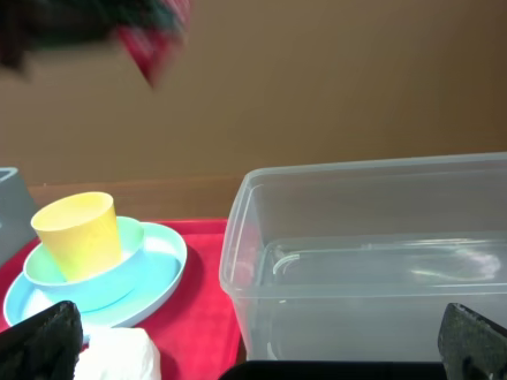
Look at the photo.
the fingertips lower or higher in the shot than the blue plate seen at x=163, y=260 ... lower
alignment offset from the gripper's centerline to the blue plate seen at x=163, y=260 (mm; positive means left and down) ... [108, 176]
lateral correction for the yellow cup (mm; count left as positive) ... 178
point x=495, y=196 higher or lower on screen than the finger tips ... higher
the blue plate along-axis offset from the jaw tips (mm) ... 264
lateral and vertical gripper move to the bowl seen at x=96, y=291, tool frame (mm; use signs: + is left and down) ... [151, 160]
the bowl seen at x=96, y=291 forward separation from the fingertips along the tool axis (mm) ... 194
